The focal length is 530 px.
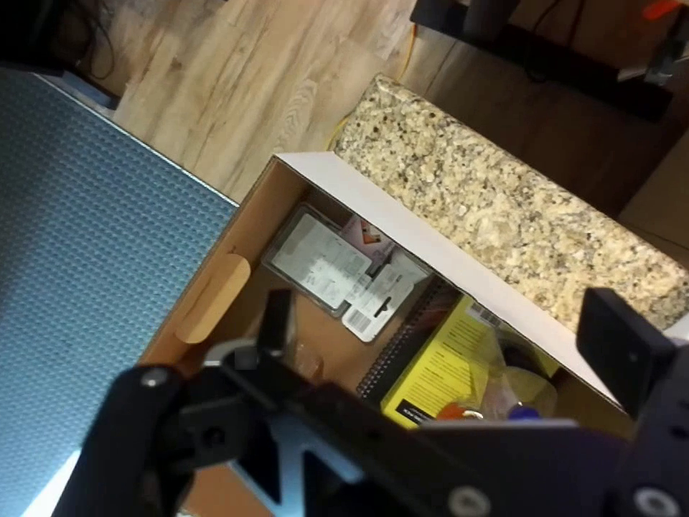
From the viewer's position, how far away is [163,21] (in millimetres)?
1510

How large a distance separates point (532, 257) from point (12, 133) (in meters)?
1.664

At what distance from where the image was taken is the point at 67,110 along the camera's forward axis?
1.605 meters

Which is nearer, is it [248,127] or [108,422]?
[108,422]

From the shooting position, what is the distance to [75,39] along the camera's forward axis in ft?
5.107

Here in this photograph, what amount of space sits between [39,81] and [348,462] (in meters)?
1.868

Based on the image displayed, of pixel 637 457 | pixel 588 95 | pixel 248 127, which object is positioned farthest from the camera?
pixel 248 127

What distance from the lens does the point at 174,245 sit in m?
1.650

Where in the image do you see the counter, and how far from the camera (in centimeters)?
[512, 209], 63.3 centimeters

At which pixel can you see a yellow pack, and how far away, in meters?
(436, 359), 0.638 meters

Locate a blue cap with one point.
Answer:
(523, 413)

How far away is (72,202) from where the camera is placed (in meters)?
1.667

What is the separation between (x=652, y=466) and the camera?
7.6 cm

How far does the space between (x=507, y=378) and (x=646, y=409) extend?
438mm

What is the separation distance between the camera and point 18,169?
1669mm

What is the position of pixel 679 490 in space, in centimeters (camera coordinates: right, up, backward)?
(4.5, -3.1, -7.1)

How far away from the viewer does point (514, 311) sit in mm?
478

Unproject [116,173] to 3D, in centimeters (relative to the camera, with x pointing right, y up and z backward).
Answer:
(-70.4, 26.3, -162.6)

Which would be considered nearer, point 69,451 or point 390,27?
point 390,27

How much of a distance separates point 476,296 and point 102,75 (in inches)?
60.64
